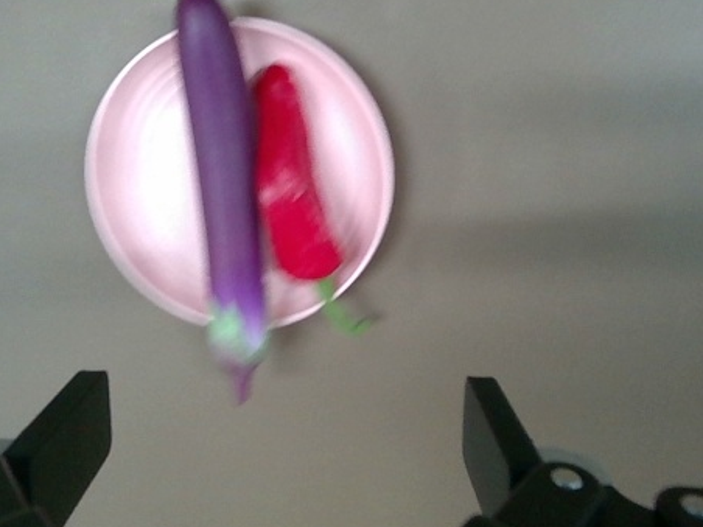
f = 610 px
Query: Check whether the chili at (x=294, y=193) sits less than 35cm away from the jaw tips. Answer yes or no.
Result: yes
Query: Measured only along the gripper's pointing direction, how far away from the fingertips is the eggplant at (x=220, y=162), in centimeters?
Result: 18.7cm
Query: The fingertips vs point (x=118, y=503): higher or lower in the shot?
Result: higher
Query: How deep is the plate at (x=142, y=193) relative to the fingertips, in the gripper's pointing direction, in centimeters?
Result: 25.0cm
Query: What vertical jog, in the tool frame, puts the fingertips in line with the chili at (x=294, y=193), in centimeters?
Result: up: 4.0cm
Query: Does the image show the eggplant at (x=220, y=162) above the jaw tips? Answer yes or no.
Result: yes
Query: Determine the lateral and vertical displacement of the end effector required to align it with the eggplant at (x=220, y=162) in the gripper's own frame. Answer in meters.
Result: left: 0.050m, up: 0.058m
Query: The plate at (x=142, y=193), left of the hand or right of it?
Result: left
